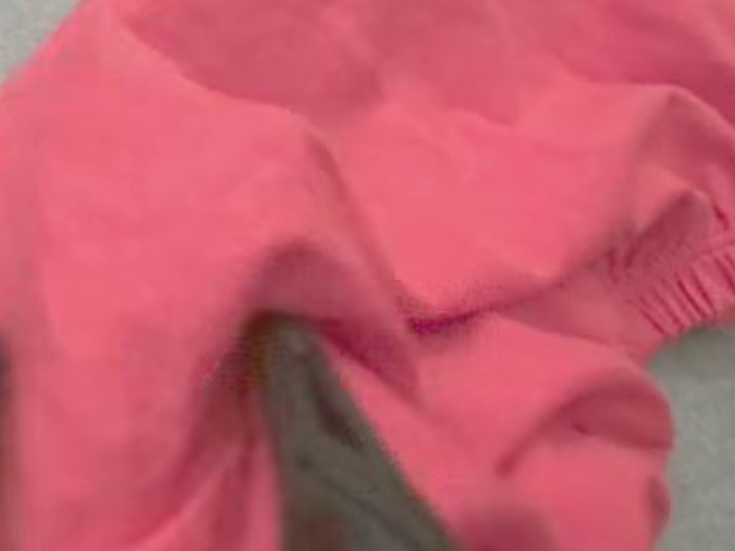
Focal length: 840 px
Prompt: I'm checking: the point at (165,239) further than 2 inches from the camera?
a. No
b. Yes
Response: b.

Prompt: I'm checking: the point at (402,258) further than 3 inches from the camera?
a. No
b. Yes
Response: b.

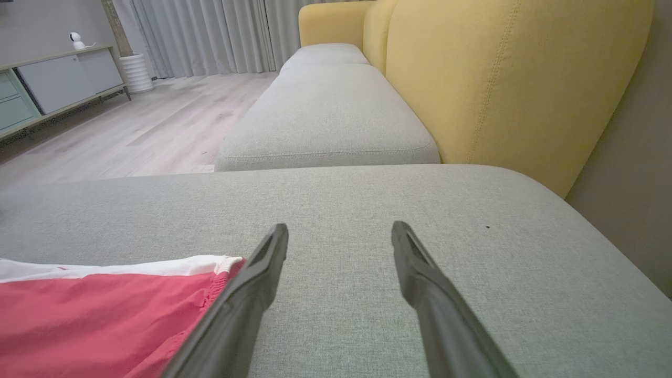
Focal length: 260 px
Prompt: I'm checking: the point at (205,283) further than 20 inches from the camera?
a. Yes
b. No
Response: b.

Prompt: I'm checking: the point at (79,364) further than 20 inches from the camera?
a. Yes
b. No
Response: b.

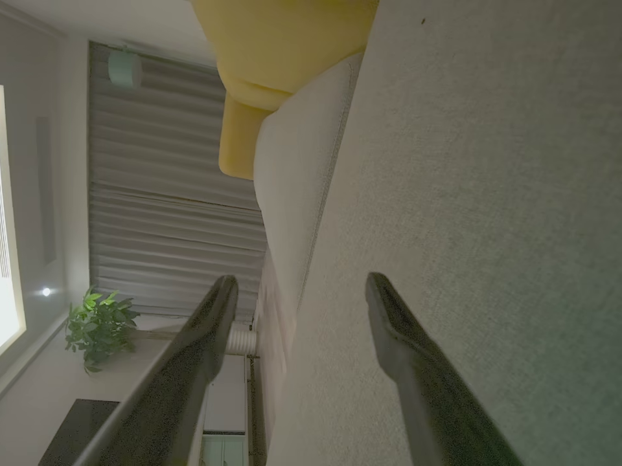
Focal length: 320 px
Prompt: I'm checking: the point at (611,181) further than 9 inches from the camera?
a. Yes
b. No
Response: b.

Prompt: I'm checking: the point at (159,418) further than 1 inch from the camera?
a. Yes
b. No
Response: a.

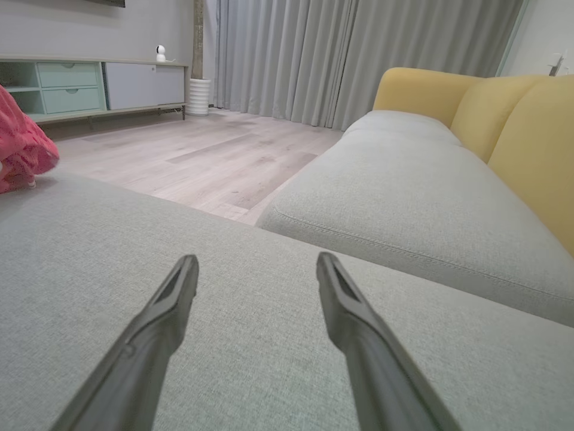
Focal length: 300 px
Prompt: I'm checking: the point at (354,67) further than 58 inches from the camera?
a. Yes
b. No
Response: a.

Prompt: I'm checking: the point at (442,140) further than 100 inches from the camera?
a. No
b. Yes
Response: a.

